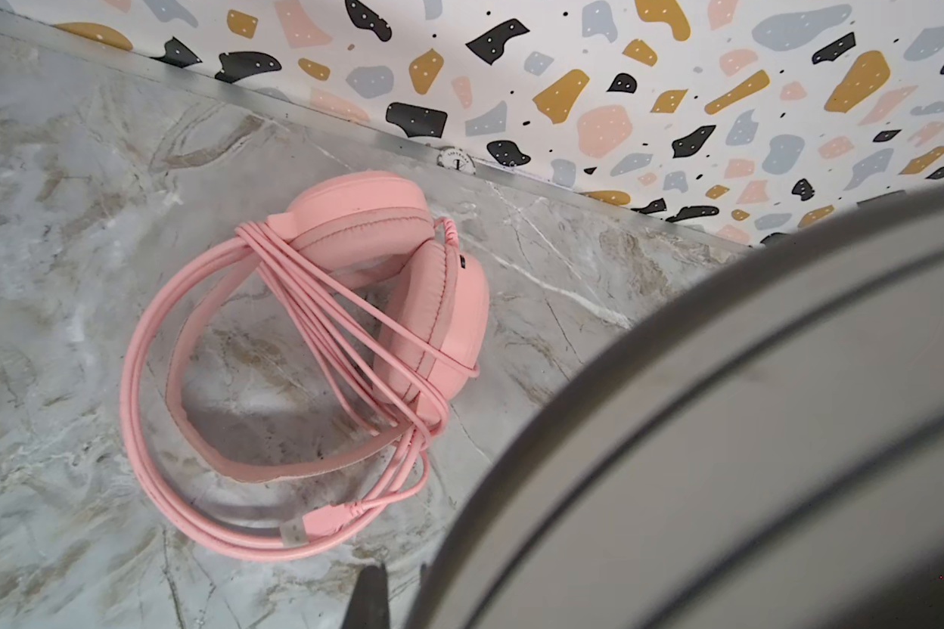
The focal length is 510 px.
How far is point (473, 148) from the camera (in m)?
0.500
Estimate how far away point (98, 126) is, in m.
0.348
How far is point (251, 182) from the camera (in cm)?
37.8
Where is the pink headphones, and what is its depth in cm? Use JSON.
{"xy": [353, 234], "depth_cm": 28.8}
